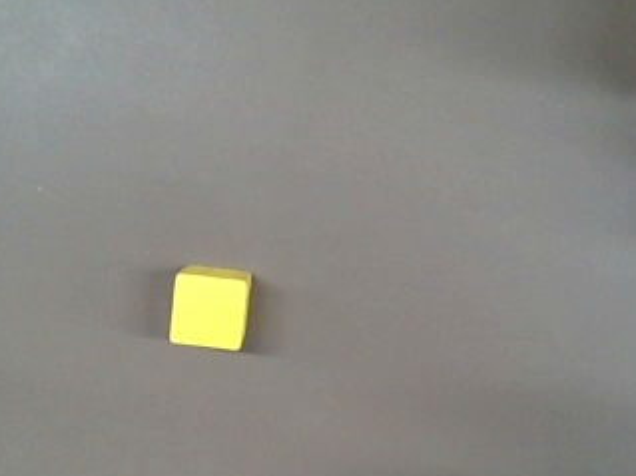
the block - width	5.4 cm
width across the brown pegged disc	no brown pegged disc in view
